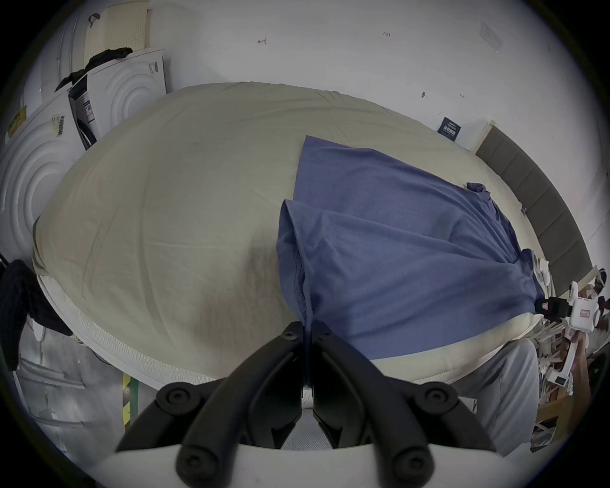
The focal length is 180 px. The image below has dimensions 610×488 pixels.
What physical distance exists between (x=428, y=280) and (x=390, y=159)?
23.2cm

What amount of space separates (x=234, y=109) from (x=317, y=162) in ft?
1.083

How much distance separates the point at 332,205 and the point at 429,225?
15.9 centimetres

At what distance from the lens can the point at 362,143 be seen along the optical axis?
33.6cm

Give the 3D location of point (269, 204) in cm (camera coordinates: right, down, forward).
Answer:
(-4.2, -4.7, 20.5)

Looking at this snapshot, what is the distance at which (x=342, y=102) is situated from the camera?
560 millimetres

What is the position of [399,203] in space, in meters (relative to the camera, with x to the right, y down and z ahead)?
(0.140, -0.061, 0.243)

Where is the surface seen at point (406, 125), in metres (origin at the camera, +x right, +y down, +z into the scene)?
(0.401, -0.474, 0.546)

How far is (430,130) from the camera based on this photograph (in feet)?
2.284

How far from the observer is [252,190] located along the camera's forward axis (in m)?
0.213

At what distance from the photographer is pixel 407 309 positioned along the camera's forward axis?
0.159 metres

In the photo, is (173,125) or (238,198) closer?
(238,198)

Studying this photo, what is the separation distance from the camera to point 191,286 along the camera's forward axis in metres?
0.141

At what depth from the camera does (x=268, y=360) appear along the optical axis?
6.4 centimetres

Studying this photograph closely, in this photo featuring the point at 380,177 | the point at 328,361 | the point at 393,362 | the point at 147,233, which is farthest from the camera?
the point at 380,177

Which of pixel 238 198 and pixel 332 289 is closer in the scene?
pixel 332 289

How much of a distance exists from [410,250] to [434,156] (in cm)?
43.3

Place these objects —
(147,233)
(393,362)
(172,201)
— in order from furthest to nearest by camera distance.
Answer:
(172,201)
(147,233)
(393,362)

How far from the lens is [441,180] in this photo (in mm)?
315

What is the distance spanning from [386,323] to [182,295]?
19.0 cm

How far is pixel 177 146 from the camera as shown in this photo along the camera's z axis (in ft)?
0.829

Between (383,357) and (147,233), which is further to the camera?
(147,233)

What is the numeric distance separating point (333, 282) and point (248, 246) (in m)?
0.089
